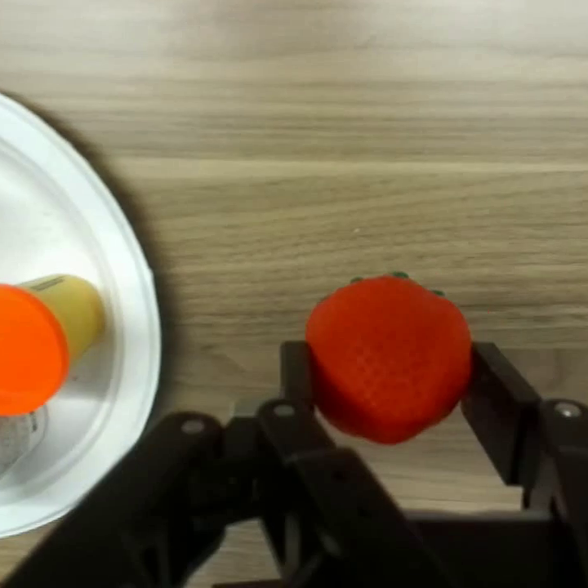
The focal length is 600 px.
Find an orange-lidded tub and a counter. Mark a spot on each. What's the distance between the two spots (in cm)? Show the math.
Orange-lidded tub: at (1, 348), depth ≈ 22.7 cm
Counter: at (532, 204), depth ≈ 24.7 cm
Difference across the image ≈ 21.7 cm
Depth difference = 24.7 - 22.7 = 2.0 cm
Distance = sqrt(difference across the image^2 + depth difference^2) = sqrt(21.7^2 + 2.0^2) = 21.8 cm
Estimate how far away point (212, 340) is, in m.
0.275
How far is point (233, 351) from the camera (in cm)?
27.6
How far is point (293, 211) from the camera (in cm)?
25.7
